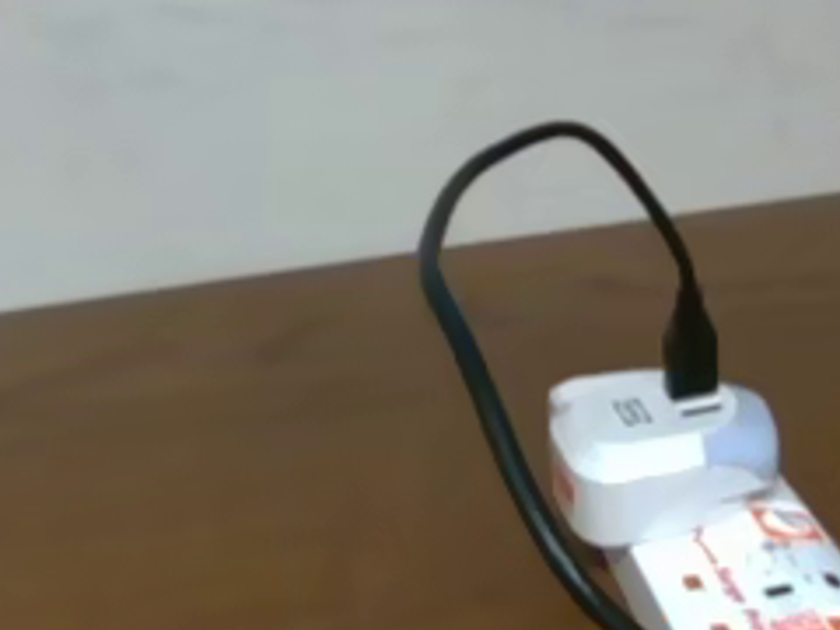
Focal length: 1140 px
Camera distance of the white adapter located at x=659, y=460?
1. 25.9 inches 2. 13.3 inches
2
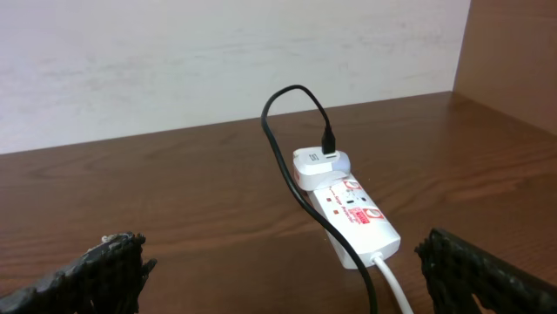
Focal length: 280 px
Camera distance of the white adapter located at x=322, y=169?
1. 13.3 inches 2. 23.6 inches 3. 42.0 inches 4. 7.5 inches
1
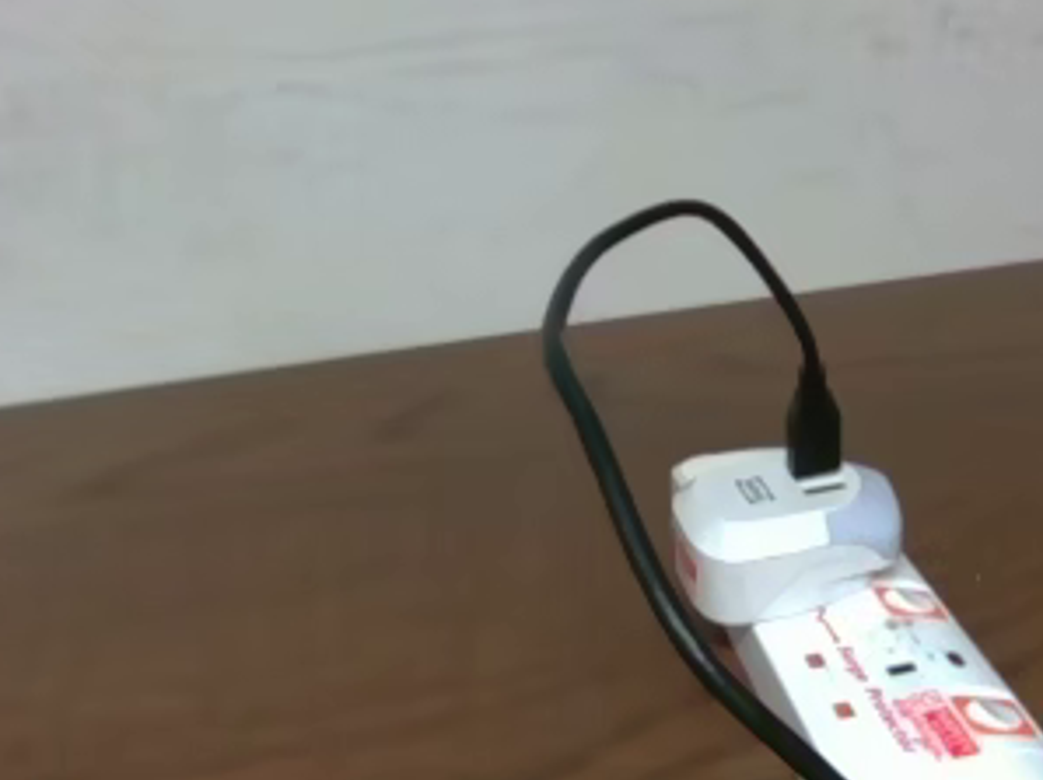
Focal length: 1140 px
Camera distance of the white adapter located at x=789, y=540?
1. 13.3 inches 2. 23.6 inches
1
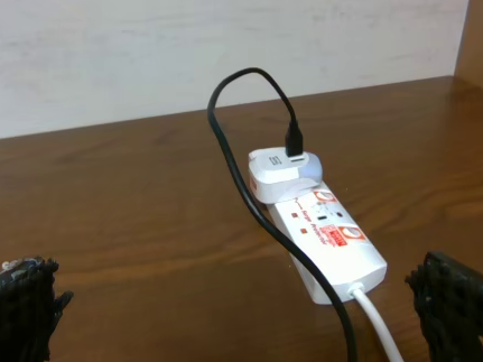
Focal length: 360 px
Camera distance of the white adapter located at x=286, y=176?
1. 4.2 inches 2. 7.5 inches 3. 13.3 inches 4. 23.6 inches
3
